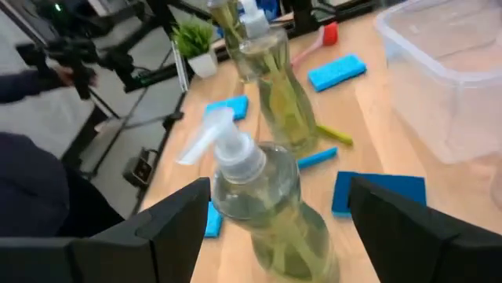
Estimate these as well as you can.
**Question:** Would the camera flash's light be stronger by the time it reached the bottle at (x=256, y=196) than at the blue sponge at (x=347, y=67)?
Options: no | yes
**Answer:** yes

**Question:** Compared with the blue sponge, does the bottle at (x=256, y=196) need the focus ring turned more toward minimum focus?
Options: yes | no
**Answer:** yes

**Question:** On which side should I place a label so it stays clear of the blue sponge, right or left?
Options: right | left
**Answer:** left

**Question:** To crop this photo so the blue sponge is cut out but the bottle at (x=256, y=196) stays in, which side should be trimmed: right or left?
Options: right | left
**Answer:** right

